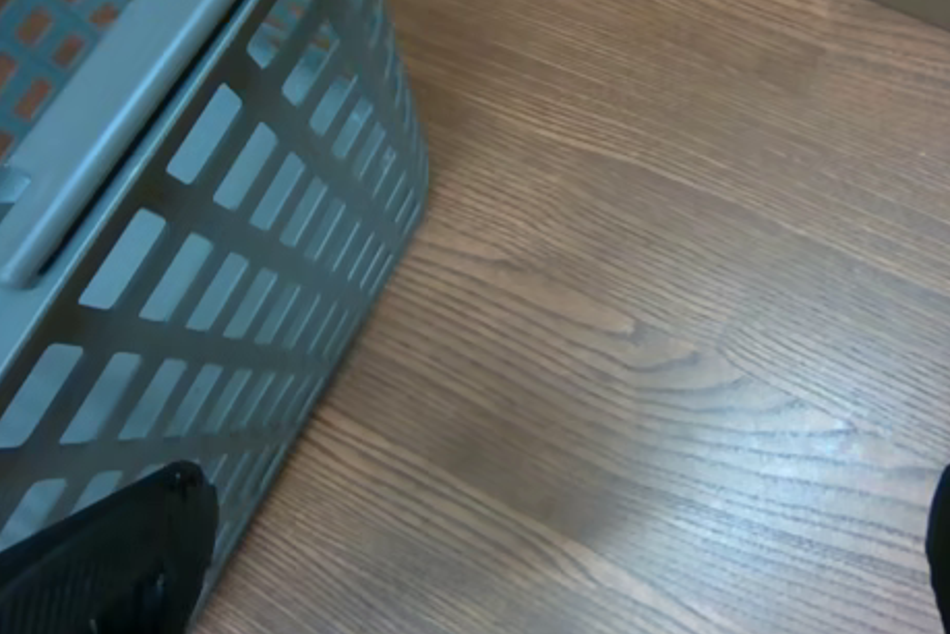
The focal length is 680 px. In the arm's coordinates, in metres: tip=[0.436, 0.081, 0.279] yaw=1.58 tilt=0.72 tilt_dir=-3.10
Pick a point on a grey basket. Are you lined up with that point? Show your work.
Grey basket: pixel (150, 202)
Where the gripper would land if lowered straight down: (573, 463)
Offset right in the image ≈ -0.093 m
Offset up in the image ≈ 0.059 m
Image right, in the arm's axes = (cos(yaw), sin(yaw)) = (cos(1.58), sin(1.58)) = (-0.009, 1.000)
Image up, in the arm's axes = (-sin(yaw), cos(yaw)) = (-1.000, -0.009)
Move = offset right * image right + offset up * image up = -0.093 * (-0.009, 1.000) + 0.059 * (-1.000, -0.009) = (-0.058, -0.094) m
New position = tip + move = (0.436, 0.081) + (-0.058, -0.094) = (0.378, -0.013) m
Length of the move = sqrt((-0.058)^2 + (-0.094)^2) = 0.110 m
Lined up (within 0.02 m)? 0.110 >= 0.02, so no
